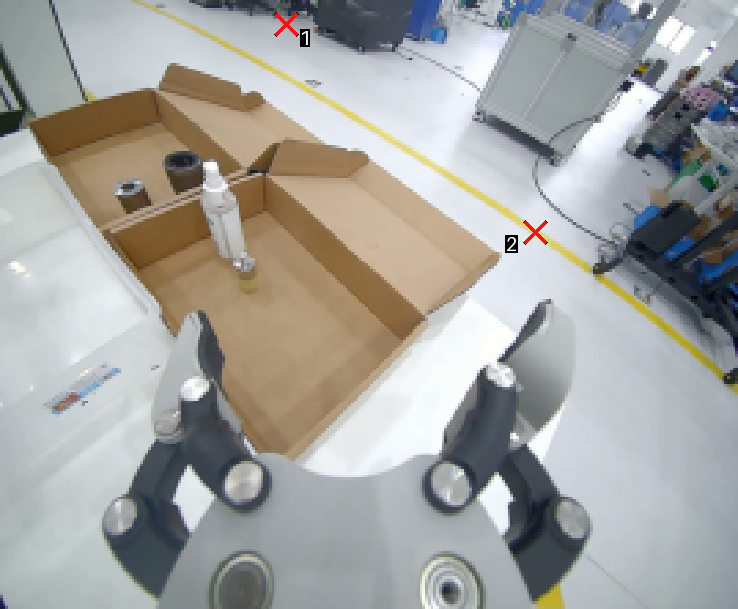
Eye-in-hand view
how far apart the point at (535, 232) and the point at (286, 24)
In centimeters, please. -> 384.8 cm
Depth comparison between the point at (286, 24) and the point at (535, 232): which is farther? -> the point at (286, 24)
